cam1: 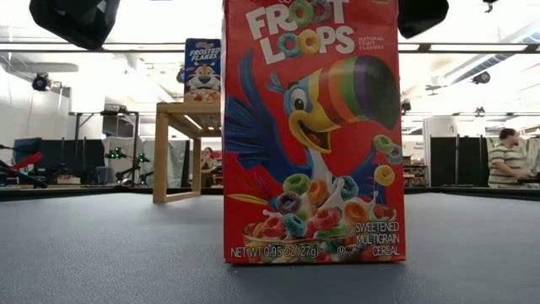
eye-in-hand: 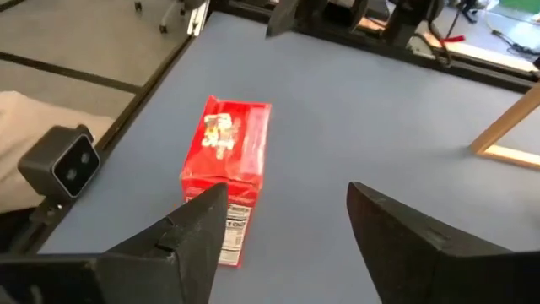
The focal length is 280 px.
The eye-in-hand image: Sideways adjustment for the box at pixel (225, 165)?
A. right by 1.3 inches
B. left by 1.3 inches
B.
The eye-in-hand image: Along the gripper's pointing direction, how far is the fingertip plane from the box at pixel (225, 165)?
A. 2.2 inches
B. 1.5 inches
B.
